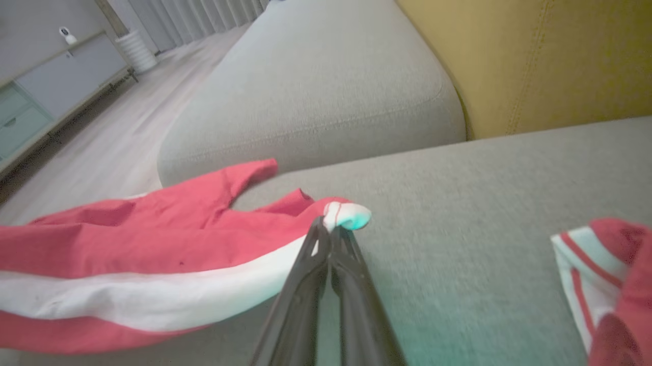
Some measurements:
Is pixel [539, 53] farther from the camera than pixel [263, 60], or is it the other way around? Pixel [263, 60]
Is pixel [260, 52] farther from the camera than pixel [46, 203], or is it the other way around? Pixel [46, 203]
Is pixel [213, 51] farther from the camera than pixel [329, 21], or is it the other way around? Pixel [213, 51]
